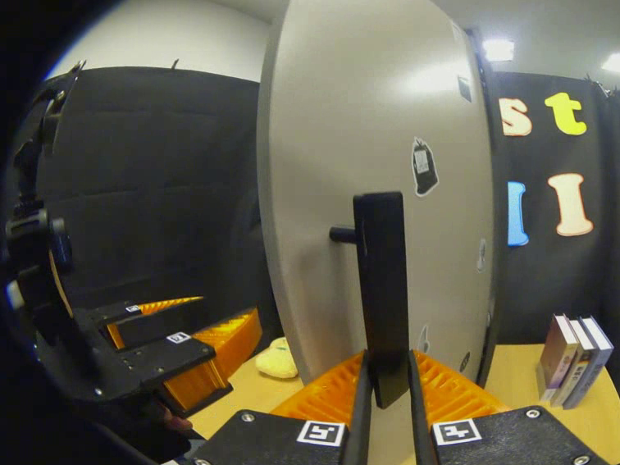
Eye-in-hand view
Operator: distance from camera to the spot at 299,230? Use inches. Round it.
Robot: around 5 in
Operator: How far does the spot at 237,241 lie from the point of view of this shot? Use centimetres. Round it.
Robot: around 102 cm
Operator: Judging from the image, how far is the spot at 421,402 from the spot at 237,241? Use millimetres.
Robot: around 1000 mm
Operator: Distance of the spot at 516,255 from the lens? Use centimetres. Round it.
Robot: around 77 cm
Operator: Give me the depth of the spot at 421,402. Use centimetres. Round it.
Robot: around 7 cm
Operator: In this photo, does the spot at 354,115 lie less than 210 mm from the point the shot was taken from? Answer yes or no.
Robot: yes
